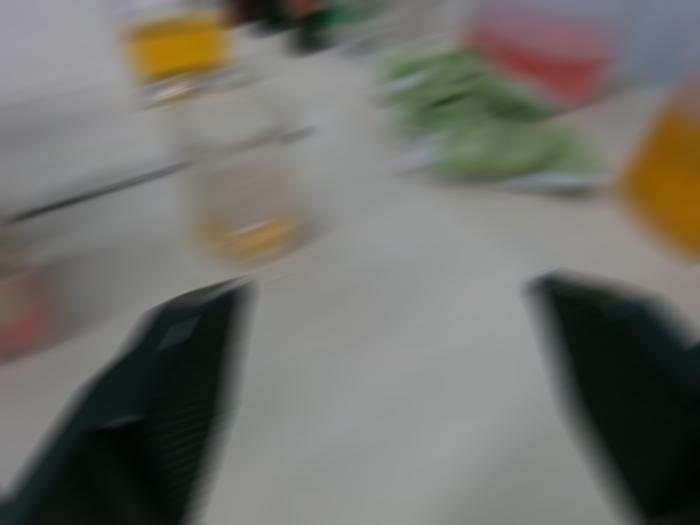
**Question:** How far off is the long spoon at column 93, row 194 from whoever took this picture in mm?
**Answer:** 315 millimetres

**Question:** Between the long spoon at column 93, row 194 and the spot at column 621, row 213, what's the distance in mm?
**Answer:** 418 millimetres

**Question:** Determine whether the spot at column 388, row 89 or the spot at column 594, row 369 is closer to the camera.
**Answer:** the spot at column 594, row 369

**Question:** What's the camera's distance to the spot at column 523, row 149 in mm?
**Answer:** 362 millimetres

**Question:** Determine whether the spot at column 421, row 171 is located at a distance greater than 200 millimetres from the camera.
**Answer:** yes

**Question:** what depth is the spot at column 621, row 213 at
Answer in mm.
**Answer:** 353 millimetres

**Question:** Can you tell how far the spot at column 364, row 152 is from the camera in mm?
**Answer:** 383 millimetres

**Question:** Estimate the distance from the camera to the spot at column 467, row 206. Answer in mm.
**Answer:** 344 millimetres

